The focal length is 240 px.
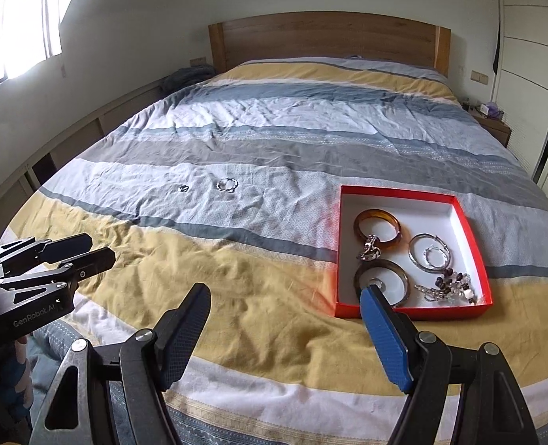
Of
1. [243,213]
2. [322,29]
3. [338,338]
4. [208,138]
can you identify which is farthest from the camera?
[322,29]

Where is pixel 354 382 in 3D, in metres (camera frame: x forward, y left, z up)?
(0.196, -0.078, -0.161)

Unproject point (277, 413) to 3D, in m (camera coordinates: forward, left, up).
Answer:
(0.175, 0.000, -0.177)

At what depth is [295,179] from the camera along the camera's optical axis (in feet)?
1.494

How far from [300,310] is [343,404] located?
0.392 feet

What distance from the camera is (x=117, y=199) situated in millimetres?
478

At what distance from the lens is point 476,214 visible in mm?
333

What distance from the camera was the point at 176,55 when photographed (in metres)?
1.733

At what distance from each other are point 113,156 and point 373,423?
35.85 inches

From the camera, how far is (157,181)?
508mm

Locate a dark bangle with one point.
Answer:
(382, 280)

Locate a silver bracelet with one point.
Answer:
[226,184]

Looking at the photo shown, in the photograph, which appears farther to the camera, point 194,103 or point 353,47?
point 353,47

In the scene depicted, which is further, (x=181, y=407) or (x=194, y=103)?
(x=194, y=103)

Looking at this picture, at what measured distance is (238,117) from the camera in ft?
2.610

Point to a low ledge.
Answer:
(75, 128)

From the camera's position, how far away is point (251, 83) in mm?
1242

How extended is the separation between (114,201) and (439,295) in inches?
24.97

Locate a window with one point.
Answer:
(15, 26)

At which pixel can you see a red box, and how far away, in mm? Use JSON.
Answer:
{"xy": [349, 256], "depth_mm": 315}

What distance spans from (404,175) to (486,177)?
26.0 cm

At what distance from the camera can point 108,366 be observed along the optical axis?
5.5 centimetres

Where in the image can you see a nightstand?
(492, 124)
